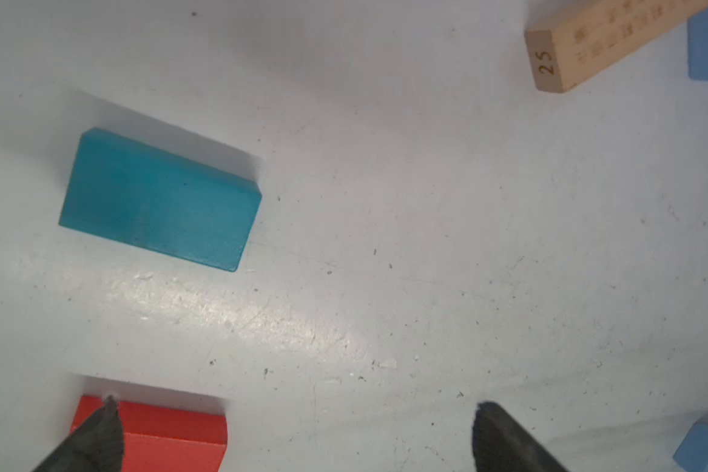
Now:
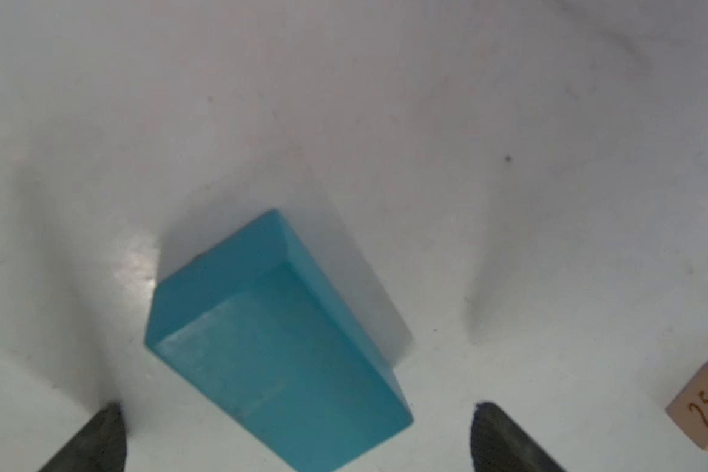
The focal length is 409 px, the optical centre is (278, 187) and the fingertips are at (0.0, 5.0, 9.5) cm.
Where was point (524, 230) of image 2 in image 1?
[249, 42]
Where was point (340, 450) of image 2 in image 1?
[230, 239]
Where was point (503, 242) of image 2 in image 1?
[244, 58]
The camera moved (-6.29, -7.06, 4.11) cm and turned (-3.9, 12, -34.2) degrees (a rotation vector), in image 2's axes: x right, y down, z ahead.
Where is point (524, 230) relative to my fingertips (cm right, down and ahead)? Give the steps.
Match in image 1: (249, 42)
Lens distortion: small
Without the rotation = (249, 42) rotated by (3.9, -12, 34.2) degrees = (264, -7)
Parallax in x = 264 - 524 = -260 px
Pixels from centre = 264 - 278 = -14 px
Depth = (focal length * move right - pixels from centre * move ahead) / parallax = (409 * (-6.29) - (-14) * 4.11) / (-260) = (-2572.61 - (-57.54)) / (-260) = -2515.07 / (-260) = 9.7 cm
Right of the camera = (x - centre x) * depth / focal length = (524 - 278) * 9.7 / 409 = 5.8 cm
Down from the camera = (y - centre y) * depth / focal length = (230 - 187) * 9.7 / 409 = 1.0 cm
Offset = (right, down, depth) - fingertips = (5.8, 1.0, 9.7) - (0.0, 5.0, 9.5) = (5.8, -4.0, 0.2) cm
Between the fingers? no
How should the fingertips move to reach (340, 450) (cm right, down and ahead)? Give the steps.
Match in image 1: (230, 239)
Lens distortion: small
Without the rotation = (230, 239) rotated by (3.9, -12, 34.2) degrees = (131, 151)
Parallax in y = 151 - 450 = -299 px
Pixels from centre = 151 - 187 = -36 px
Depth = (focal length * move down - pixels from centre * move ahead) / parallax = (409 * (-7.06) - (-36) * 4.11) / (-299) = (-2887.54 - (-147.96)) / (-299) = -2739.58 / (-299) = 9.2 cm
Right of the camera ~ 1.4 cm
Down from the camera ~ 5.5 cm
Offset = (right, down, depth) - fingertips = (1.4, 5.5, 9.2) - (0.0, 5.0, 9.5) = (1.4, 0.5, -0.3) cm
Between the fingers? yes
